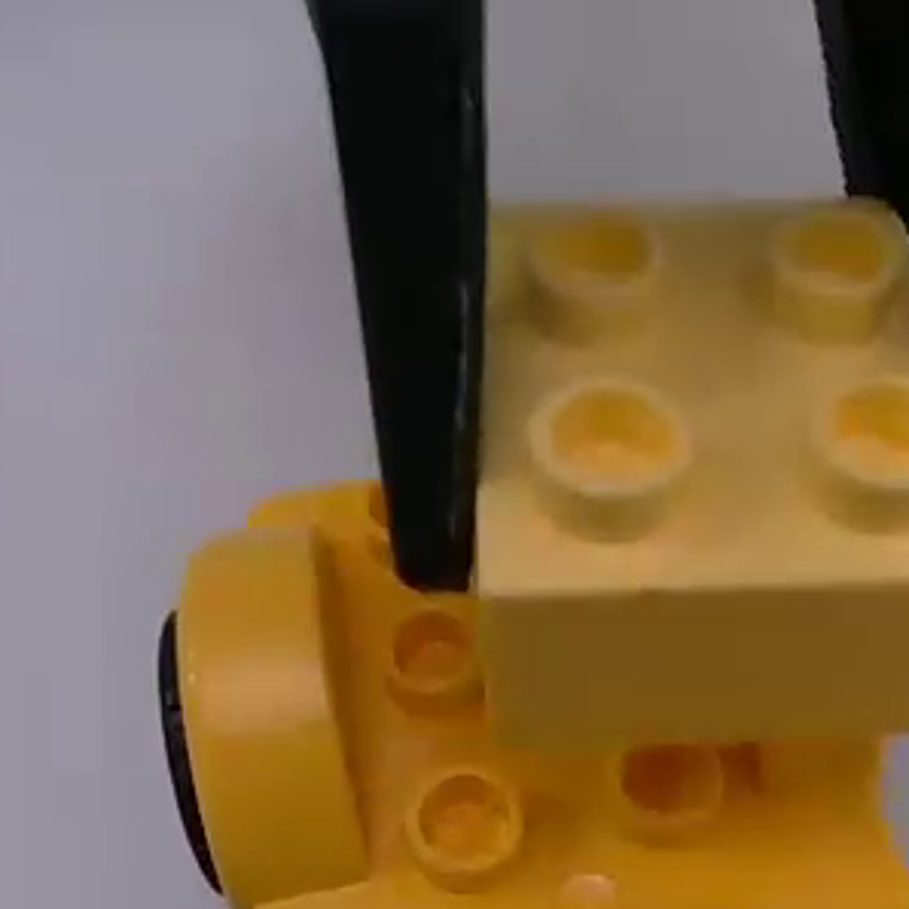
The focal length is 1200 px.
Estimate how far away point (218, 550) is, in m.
0.10
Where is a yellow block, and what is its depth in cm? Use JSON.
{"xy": [748, 538], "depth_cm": 7.3}
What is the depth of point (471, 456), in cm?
7.5
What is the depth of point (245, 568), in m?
0.10
